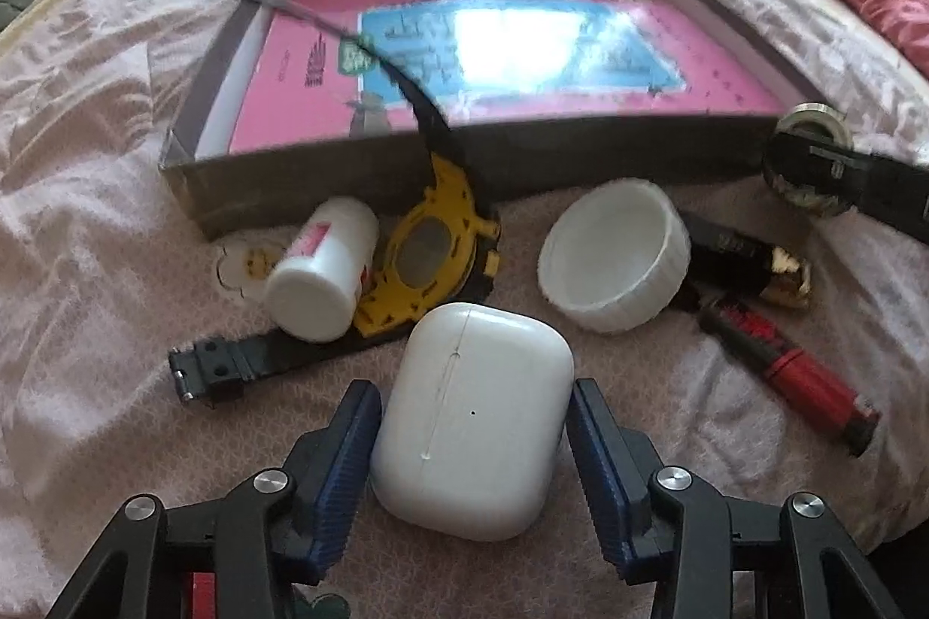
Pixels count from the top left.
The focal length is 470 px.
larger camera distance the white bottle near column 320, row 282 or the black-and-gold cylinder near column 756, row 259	The black-and-gold cylinder
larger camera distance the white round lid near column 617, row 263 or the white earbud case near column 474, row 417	The white round lid
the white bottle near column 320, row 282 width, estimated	1 inch
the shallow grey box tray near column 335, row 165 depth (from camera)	6 inches
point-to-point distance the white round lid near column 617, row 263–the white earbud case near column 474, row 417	3 inches
